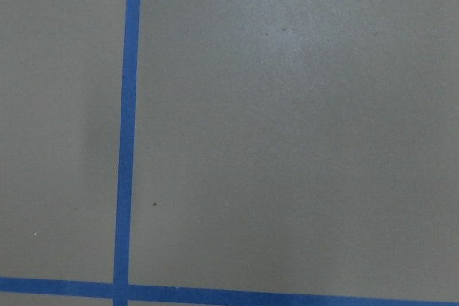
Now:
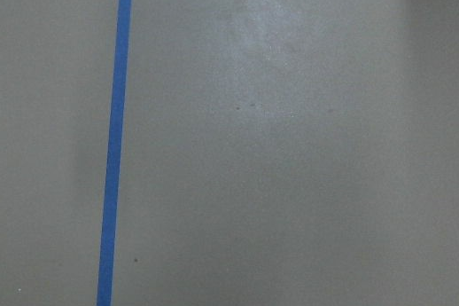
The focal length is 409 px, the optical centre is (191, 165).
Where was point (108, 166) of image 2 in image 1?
[123, 103]
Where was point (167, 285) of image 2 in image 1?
[189, 230]
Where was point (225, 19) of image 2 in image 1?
out of view
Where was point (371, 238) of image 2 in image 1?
[418, 179]
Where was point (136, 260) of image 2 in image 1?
[154, 204]
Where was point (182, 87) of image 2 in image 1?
[204, 12]
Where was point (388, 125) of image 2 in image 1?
[444, 49]
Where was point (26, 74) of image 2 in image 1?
[31, 3]
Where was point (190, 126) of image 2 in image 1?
[212, 56]
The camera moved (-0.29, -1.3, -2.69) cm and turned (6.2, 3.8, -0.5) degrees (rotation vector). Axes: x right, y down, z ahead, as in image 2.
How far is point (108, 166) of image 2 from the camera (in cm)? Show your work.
In image 1: (123, 103)
Lens distortion: small
Without the rotation = (123, 103) rotated by (-6.2, -3.8, 0.5) degrees = (96, 147)
Disparity in y = 147 - 166 = -19 px
Pixels from centre = 147 - 165 = -18 px
Depth = (focal length × move down - pixels from centre × move ahead) / disparity = (409 × (-1.3) - (-18) × (-2.69)) / (-19) = (-531.7 - 48.42) / (-19) = -580.12 / (-19) = 30.5 cm
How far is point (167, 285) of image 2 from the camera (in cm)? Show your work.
In image 1: (189, 230)
Lens distortion: small
Without the rotation = (189, 230) rotated by (-6.2, -3.8, 0.5) degrees = (161, 276)
Disparity in y = 276 - 285 = -9 px, too small to triangulate
Depth ≈ 28.3 cm
